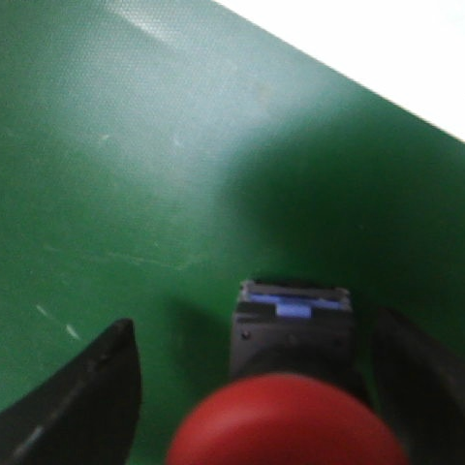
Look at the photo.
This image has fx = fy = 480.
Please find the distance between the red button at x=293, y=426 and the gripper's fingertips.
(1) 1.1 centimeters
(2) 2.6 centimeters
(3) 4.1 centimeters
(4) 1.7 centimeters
3
